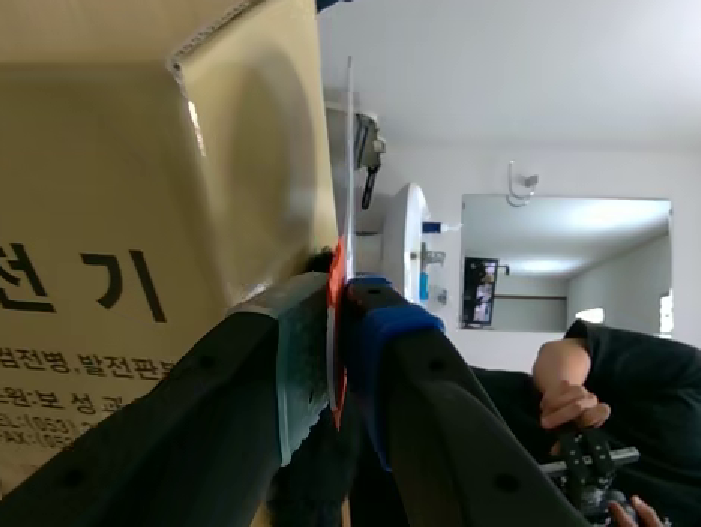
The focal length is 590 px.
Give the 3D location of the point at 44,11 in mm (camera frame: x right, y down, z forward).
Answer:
(-72, -59, 144)

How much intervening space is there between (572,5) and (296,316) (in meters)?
1.637

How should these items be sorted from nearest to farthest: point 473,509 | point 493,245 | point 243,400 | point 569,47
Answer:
1. point 473,509
2. point 243,400
3. point 569,47
4. point 493,245

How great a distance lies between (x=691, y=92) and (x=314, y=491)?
203.7 cm

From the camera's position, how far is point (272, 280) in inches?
6.37

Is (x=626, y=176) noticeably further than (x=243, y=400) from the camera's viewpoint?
Yes

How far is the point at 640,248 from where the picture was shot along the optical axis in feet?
8.287

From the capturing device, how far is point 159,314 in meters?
0.141

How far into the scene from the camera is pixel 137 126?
11.3 cm

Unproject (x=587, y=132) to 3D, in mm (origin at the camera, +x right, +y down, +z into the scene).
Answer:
(910, -502, 2199)

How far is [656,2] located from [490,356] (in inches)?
65.81

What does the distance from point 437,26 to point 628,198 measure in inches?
45.78

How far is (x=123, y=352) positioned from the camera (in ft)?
0.497

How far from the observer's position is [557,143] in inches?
91.81

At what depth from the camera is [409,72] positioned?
1949 mm

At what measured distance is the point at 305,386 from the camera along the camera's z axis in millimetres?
113

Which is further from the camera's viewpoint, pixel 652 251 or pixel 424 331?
pixel 652 251

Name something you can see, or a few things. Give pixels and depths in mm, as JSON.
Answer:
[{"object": "thin paddle handle", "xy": [336, 317], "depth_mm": 122}, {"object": "person", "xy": [656, 434], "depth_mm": 831}]
